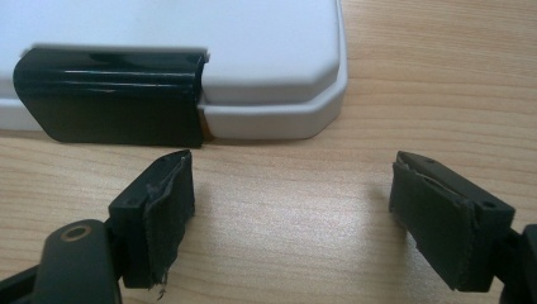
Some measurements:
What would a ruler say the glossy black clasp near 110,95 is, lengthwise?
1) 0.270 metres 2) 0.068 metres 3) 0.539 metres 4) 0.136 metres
2)

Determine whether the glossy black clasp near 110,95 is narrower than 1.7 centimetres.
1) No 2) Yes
1)

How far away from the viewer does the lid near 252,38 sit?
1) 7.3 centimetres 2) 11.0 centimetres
2)

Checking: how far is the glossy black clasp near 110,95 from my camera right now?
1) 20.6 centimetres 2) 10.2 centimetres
2)

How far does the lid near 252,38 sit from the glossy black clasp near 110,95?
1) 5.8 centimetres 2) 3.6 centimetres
1)

